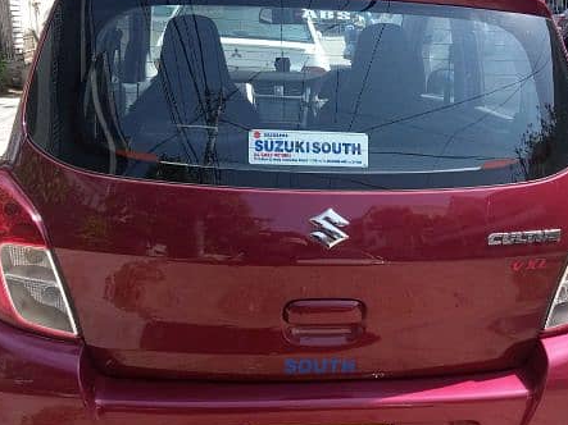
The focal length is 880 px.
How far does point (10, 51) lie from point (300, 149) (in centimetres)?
1376

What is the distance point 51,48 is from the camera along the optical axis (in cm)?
238

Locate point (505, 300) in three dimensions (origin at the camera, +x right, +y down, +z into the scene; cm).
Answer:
(55, 22, 217)

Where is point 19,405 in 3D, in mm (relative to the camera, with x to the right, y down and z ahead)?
(-622, 457, 2139)

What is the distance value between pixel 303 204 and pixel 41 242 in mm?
634

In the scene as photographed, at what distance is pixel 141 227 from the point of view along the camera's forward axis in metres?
2.10

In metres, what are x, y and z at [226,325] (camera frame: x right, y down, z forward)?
(-0.14, 0.27, 2.12)

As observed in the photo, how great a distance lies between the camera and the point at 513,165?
7.28 feet

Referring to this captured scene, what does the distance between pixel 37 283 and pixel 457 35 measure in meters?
1.27

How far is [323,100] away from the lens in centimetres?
225

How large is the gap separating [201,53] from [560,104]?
38.3 inches

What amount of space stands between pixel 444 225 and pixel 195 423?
2.47 feet

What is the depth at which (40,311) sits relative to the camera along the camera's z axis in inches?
85.9

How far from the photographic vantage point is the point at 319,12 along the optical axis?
7.48ft

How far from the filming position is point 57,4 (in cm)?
242

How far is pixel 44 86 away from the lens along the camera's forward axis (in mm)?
2362

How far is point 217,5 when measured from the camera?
2280 millimetres

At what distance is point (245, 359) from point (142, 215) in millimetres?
420
